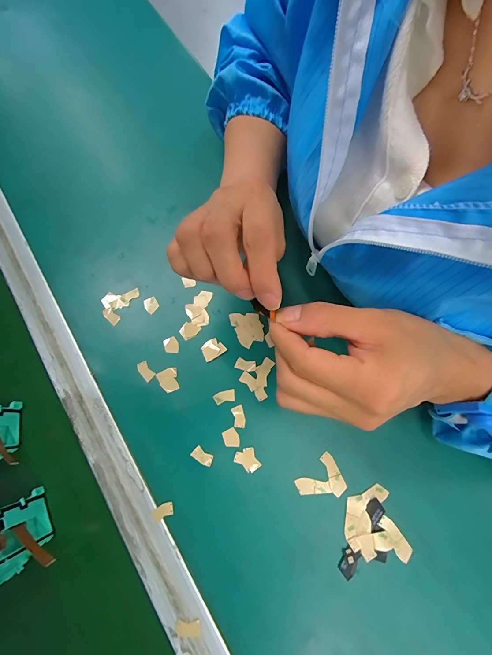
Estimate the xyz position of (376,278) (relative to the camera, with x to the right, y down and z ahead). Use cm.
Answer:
(8.7, -3.3, 21.1)

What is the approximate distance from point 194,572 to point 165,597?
0.097 feet

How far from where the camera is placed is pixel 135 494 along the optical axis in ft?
0.945

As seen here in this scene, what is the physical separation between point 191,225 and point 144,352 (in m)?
0.181

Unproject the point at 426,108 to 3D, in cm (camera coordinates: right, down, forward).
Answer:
(10.1, -12.3, 17.7)

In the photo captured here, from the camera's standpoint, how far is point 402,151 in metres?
0.173

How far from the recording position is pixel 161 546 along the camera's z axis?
0.909ft

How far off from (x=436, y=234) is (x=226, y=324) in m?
0.211

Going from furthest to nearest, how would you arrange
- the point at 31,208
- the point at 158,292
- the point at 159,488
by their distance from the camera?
1. the point at 31,208
2. the point at 158,292
3. the point at 159,488

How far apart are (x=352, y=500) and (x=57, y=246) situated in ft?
1.346

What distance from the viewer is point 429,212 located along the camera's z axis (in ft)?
0.523

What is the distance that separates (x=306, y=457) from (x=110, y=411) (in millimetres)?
193

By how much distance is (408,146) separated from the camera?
171mm

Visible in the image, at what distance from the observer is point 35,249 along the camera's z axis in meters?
0.358

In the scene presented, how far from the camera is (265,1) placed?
0.249 m

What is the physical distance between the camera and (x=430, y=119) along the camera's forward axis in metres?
0.178

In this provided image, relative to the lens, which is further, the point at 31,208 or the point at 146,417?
the point at 31,208

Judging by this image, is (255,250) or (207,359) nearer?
(255,250)

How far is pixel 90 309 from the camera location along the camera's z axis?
1.093 feet

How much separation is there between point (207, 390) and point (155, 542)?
0.454 ft

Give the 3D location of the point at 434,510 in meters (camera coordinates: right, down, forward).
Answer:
(0.166, 0.163, 0.279)

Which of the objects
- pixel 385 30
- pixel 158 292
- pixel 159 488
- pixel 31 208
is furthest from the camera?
pixel 31 208
